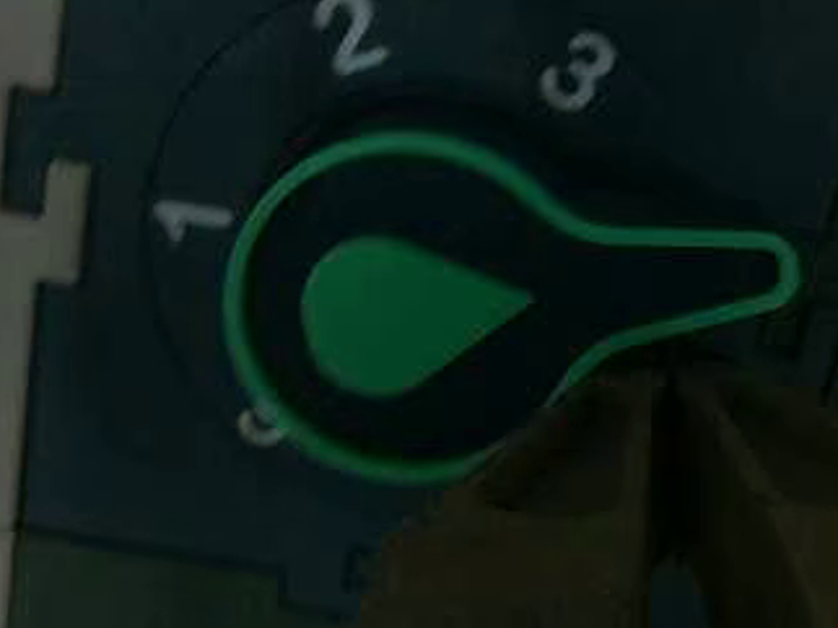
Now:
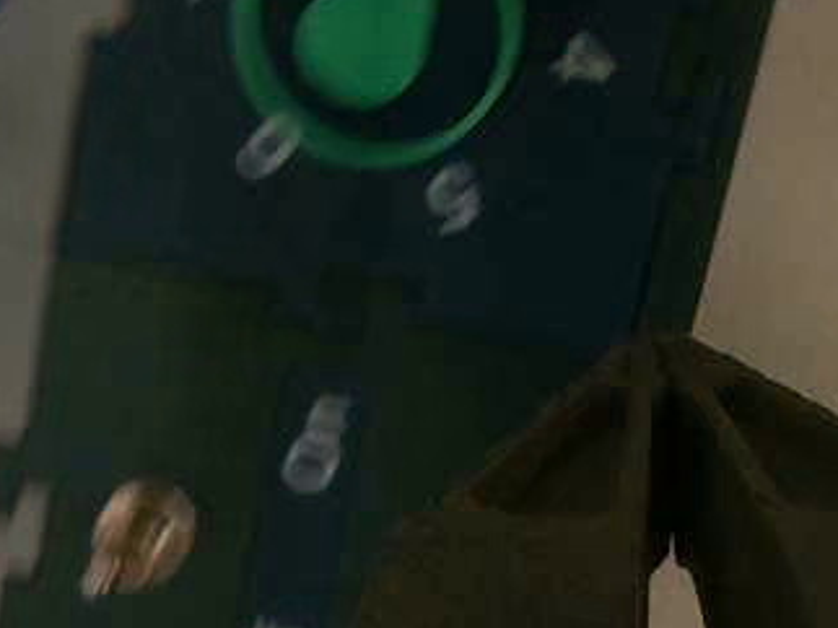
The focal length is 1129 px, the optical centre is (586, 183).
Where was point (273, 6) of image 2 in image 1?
[272, 297]
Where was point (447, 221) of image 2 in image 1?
hidden
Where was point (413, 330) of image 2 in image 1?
hidden
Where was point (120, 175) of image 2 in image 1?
[90, 451]
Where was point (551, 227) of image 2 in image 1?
hidden
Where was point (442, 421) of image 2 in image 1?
out of view
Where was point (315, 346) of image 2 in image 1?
out of view
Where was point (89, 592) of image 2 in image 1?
out of view
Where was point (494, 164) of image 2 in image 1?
hidden
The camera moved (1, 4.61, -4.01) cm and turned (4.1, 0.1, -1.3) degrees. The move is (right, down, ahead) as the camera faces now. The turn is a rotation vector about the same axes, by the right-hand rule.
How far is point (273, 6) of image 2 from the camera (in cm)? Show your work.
Match in image 1: (272, 297)
Lens distortion: small
Corrected for the turn = (272, 297) rotated by (-4.1, -0.1, 1.3) degrees = (263, 372)
Parallax in y = 372 − 6 = 366 px
Pixels from centre = 372 − 183 = 189 px
Depth = (focal length × move down − pixels from centre × move ahead) ÷ parallax = (1129 × 4.61 − 189 × (-4.01)) ÷ 366 = (5204.69 − (-757.89)) ÷ 366 = 5962.58 ÷ 366 = 16.3 cm
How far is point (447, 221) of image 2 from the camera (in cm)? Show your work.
Match in image 1: hidden, so can't triangulate
Estimated depth ≈ 18.9 cm
